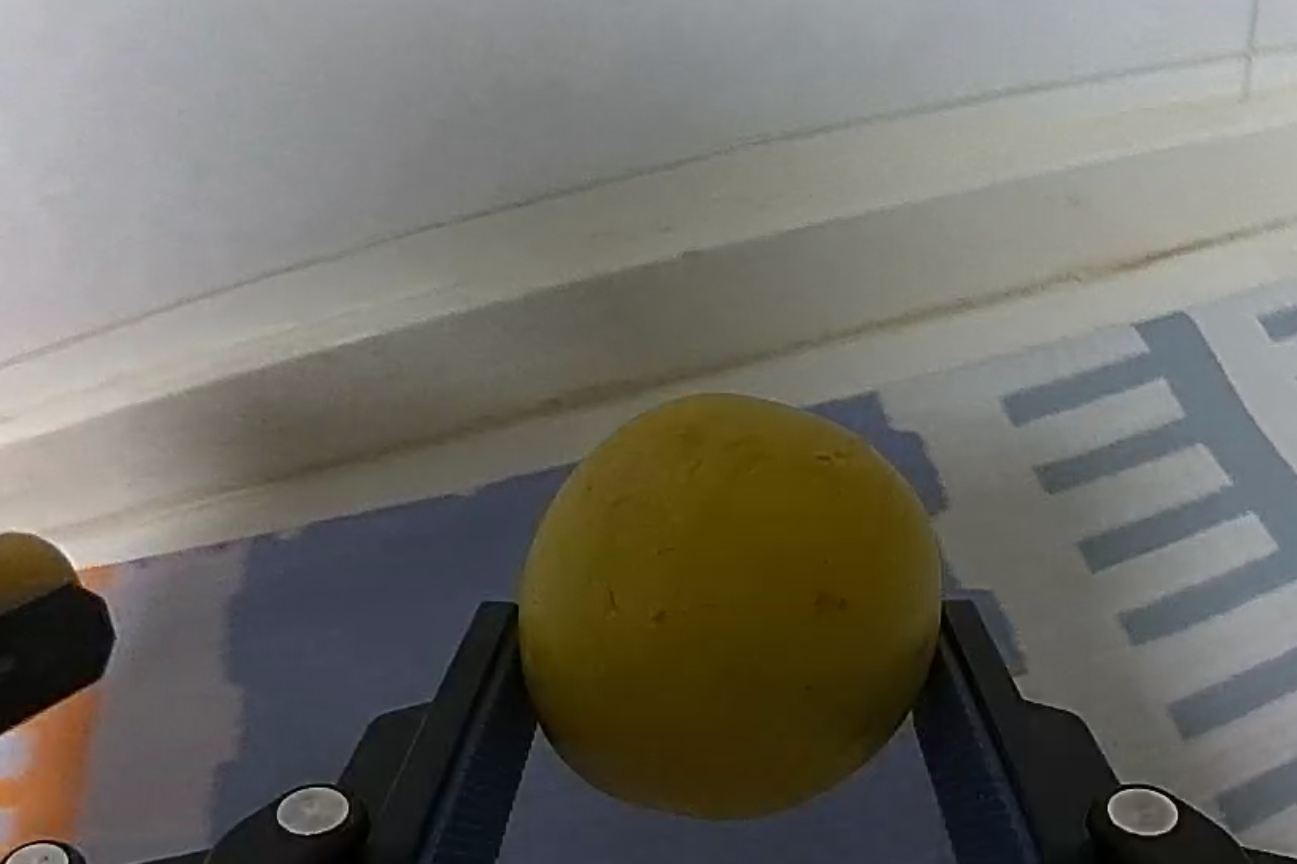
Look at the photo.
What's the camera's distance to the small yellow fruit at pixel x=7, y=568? 136 mm
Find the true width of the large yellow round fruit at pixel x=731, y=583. 45 mm
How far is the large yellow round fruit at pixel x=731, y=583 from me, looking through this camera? 95 mm
